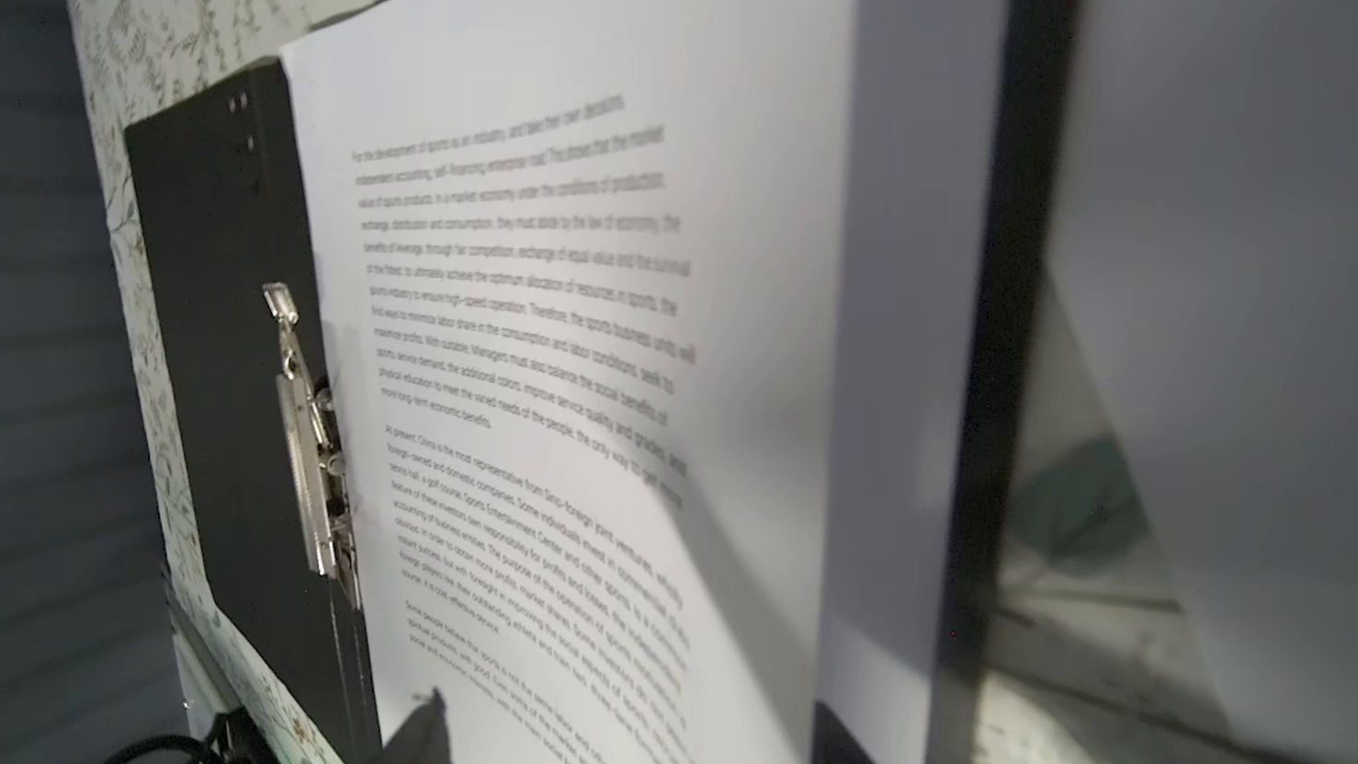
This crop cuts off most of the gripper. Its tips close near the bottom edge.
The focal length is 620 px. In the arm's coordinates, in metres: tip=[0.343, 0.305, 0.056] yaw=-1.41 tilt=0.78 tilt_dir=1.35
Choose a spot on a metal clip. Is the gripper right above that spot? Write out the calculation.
Metal clip: pixel (309, 413)
Where the gripper would land: (750, 627)
Gap right in the image ≈ -0.166 m
Gap up in the image ≈ 0.017 m
Image right, in the arm's axes = (cos(yaw), sin(yaw)) = (cos(-1.41), sin(-1.41)) = (0.160, -0.987)
Image up, in the arm's axes = (-sin(yaw), cos(yaw)) = (0.987, 0.160)
Move = gap right · image right + gap up · image up = -0.166 · (0.160, -0.987) + 0.017 · (0.987, 0.160) = (-0.010, 0.167) m
Goal = tip + move = (0.343, 0.305) + (-0.010, 0.167) = (0.333, 0.472) m
Distance to move = √((-0.010)² + 0.167²) = 0.167 m
Lined up (within 0.02 m)? 0.167 ≥ 0.02, so no
